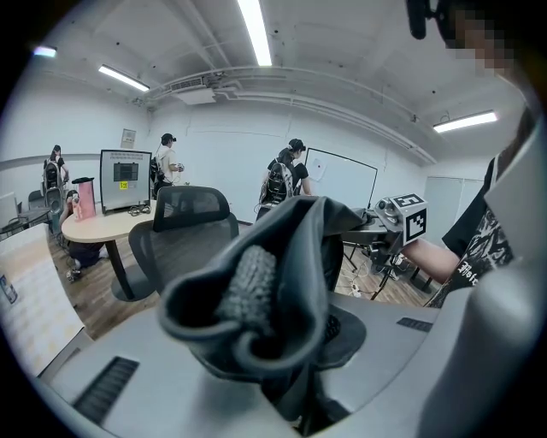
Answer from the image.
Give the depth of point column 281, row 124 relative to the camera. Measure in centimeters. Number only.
257.3
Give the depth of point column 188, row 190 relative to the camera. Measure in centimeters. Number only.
50.6
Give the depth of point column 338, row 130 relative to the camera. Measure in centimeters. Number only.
243.7
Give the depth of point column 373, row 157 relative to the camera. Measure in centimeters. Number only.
244.4
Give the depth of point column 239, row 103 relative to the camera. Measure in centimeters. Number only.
253.6
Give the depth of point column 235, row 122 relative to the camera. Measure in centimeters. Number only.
266.3
